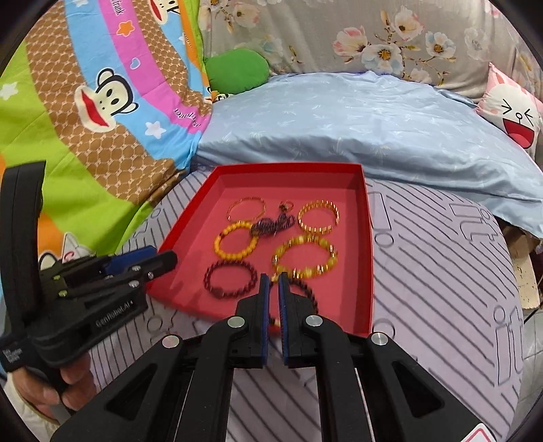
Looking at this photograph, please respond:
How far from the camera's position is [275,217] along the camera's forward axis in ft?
1.008

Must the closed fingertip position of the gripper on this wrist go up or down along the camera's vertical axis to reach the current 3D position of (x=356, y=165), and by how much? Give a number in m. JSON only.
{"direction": "up", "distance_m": 0.130}

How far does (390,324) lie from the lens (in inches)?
6.81

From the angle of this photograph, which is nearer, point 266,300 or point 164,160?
point 266,300

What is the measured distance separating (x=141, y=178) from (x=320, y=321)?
48.7 cm

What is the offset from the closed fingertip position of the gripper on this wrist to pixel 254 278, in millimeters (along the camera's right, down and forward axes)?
(-22, 21, 111)

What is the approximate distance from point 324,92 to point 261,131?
1.328 feet

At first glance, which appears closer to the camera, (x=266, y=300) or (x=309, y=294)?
(x=266, y=300)

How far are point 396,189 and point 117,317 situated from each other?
37.5 cm

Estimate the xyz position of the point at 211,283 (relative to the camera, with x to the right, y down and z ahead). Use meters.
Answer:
(-0.076, 0.068, 0.249)

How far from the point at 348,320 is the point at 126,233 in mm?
435

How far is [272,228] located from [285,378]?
0.616ft

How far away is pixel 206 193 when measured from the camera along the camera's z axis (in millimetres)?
327

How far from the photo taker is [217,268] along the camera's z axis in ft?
0.861

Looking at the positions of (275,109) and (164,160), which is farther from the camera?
(275,109)

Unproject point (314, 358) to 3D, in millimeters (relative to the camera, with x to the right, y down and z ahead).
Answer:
(16, 48, 67)

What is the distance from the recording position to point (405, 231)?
0.244 metres

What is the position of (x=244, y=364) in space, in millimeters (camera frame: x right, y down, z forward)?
(-10, 50, 66)

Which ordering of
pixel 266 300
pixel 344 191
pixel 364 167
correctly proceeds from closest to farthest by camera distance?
pixel 266 300
pixel 344 191
pixel 364 167

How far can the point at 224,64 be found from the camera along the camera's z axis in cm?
79.0

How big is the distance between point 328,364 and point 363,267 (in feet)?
0.574

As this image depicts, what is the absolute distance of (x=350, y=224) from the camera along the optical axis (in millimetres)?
272

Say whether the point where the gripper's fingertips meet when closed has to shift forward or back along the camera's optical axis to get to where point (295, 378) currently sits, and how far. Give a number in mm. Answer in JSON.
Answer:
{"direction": "forward", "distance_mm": 30}

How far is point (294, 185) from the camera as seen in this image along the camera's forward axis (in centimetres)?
33.9

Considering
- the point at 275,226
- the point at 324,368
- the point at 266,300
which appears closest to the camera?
the point at 324,368

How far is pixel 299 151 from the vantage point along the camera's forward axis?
42.8cm

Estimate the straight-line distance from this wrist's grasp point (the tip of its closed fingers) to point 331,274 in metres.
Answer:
0.119
